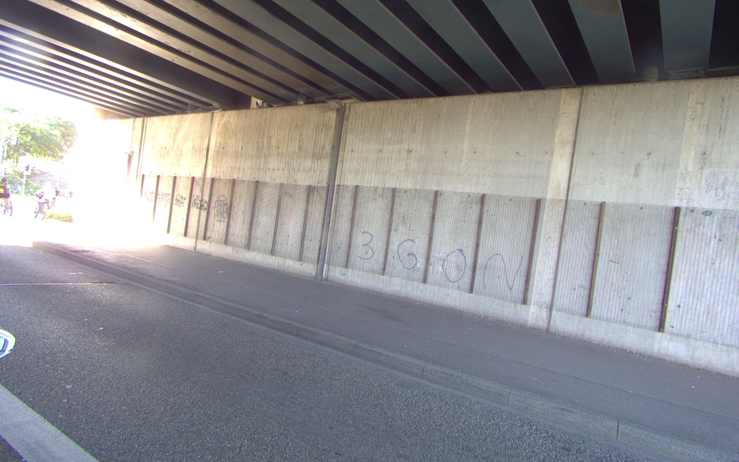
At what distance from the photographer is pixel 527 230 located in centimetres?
741

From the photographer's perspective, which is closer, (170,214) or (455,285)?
(455,285)

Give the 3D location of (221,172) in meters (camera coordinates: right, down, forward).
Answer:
(-4.83, -2.14, 12.29)

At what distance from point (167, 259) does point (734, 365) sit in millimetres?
12221

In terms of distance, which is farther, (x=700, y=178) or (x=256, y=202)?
(x=256, y=202)

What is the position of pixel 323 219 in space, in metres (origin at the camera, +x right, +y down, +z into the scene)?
(-1.25, -0.55, 9.99)

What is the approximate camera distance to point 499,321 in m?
7.55

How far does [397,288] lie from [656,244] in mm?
4923

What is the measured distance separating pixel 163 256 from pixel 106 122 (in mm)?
9537

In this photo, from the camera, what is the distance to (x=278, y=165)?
10989 millimetres

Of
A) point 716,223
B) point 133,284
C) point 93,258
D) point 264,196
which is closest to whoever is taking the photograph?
point 716,223

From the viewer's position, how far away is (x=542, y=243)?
7.26 metres

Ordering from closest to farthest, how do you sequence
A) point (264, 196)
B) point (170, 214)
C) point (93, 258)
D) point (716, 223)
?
1. point (716, 223)
2. point (93, 258)
3. point (264, 196)
4. point (170, 214)

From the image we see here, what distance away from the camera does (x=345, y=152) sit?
32.1 ft

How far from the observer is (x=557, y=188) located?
7.22 metres

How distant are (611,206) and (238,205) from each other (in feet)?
32.1

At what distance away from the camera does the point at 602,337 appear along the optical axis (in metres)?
6.67

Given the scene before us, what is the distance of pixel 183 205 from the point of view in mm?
13262

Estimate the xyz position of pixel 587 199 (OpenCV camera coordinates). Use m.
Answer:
(3.92, -0.73, 6.90)

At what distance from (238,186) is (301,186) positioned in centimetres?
264

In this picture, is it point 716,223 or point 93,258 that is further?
point 93,258

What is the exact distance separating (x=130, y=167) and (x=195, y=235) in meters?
5.19

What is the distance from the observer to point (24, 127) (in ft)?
173
